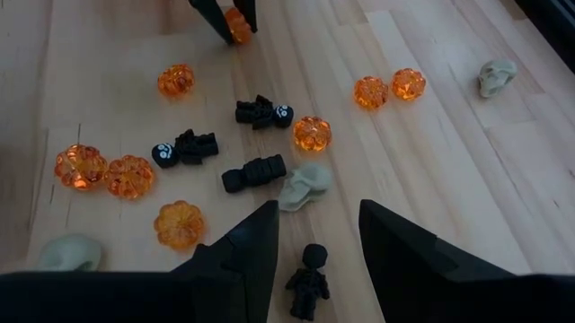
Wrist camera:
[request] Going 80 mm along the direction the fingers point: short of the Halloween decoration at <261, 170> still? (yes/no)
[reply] No.
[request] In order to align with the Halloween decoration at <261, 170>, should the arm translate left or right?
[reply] Left.
